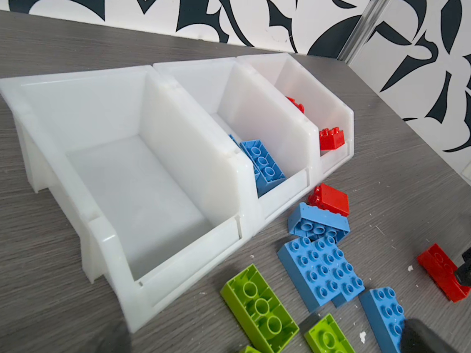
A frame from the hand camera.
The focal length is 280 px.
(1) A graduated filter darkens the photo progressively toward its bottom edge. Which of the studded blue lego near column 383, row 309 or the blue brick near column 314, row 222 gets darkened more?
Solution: the studded blue lego
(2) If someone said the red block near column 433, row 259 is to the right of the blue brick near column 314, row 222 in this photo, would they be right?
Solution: yes
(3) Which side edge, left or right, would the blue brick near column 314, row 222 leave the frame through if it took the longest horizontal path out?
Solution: left
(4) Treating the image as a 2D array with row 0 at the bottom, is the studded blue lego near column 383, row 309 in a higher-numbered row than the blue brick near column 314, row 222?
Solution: no
